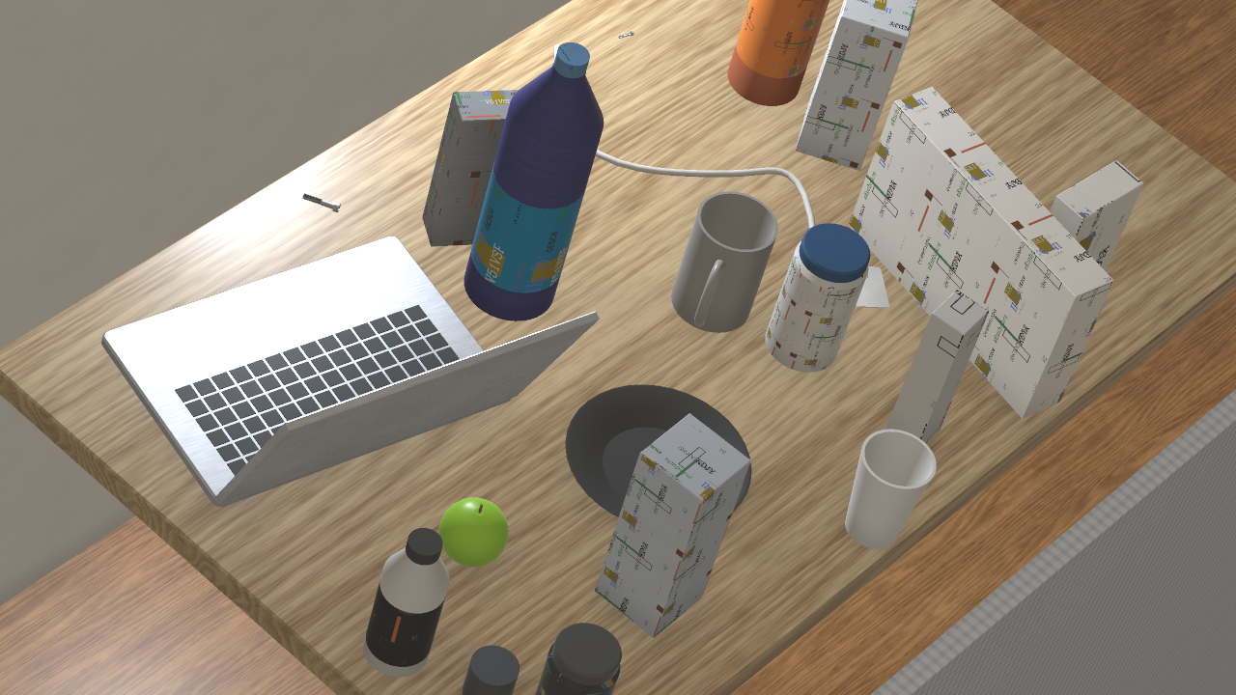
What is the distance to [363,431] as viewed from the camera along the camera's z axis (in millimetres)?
3351

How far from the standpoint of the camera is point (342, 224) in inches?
143.17

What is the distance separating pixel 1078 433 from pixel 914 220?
37.28 inches

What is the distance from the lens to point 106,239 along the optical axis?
3.730 m

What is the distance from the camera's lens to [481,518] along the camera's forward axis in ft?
11.005

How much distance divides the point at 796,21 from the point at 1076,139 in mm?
350

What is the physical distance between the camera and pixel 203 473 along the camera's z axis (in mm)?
3381

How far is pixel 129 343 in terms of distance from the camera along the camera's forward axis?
3465 millimetres

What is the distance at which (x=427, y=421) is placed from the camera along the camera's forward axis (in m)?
3.441

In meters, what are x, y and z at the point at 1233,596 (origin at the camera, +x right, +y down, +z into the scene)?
(0.580, 0.234, 3.585)

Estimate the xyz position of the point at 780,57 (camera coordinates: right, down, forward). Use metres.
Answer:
(0.163, -0.292, 3.821)

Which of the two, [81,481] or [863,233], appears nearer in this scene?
[863,233]

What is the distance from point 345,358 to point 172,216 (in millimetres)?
385

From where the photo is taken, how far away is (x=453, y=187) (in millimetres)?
3583

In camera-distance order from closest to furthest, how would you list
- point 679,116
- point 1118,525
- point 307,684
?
point 1118,525 < point 679,116 < point 307,684

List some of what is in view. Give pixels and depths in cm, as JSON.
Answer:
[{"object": "box", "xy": [980, 249], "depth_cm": 361.8}, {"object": "laptop", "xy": [316, 361], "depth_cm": 349.6}]

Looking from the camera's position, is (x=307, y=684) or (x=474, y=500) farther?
(x=307, y=684)

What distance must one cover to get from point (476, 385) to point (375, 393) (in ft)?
0.548
